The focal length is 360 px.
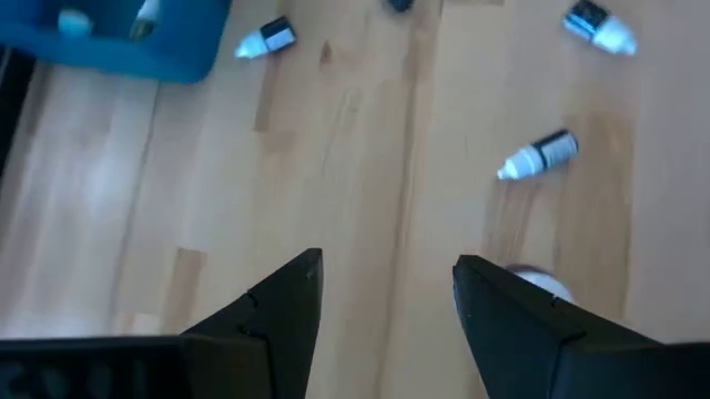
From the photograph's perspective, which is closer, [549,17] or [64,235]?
[549,17]

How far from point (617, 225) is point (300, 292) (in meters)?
0.23

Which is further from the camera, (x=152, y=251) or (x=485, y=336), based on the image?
(x=152, y=251)

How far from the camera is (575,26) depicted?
23.6 cm

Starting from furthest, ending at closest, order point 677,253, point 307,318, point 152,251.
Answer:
point 152,251 > point 677,253 > point 307,318

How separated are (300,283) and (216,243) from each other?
210 mm

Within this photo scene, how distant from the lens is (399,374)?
0.759ft

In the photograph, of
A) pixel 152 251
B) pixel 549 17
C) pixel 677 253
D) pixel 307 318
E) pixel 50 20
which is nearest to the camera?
pixel 307 318

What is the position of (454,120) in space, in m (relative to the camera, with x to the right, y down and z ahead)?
(0.067, -0.058, 0.250)

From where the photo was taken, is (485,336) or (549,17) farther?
(549,17)

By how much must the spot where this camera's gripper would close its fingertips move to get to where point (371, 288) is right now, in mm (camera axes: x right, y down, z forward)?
(-1, 39, 133)

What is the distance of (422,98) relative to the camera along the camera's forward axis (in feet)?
0.84

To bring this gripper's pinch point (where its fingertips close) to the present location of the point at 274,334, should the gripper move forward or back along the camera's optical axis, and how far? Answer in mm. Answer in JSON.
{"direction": "back", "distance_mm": 48}

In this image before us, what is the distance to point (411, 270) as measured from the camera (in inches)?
9.45

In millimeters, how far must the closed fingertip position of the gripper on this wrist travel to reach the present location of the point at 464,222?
143

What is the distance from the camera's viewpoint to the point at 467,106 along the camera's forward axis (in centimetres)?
25.0

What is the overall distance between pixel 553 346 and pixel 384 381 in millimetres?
194

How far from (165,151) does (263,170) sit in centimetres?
8.7

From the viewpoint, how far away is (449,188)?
244mm

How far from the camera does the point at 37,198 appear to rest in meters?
0.30

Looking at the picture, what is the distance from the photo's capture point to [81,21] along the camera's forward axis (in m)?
0.31

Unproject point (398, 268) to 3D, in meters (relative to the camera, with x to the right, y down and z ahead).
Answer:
(0.027, 0.044, 0.242)

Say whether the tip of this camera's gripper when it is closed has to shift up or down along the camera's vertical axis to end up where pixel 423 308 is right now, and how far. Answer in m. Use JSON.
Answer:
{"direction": "down", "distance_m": 0.050}

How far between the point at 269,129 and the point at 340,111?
56 millimetres

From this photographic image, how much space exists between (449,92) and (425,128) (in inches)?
1.22

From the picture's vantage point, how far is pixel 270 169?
270 millimetres

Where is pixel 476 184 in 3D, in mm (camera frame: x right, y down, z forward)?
(80, -13, 241)
